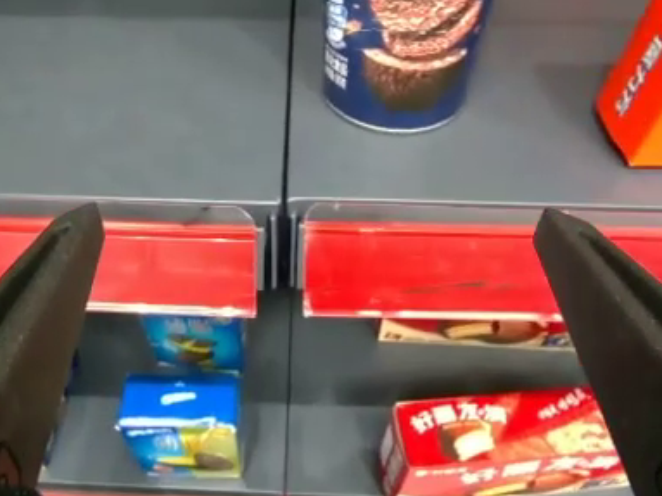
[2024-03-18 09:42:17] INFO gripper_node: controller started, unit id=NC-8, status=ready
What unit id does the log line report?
The unit id reported is NC-8.
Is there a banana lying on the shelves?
No, there is no banana on the shelves.
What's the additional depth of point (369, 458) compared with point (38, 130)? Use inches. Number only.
11
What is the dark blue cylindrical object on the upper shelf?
It is a canister of snacks with pictures of cookies on it.
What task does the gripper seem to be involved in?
It seems to be picking or placing packaged snacks on store shelves.
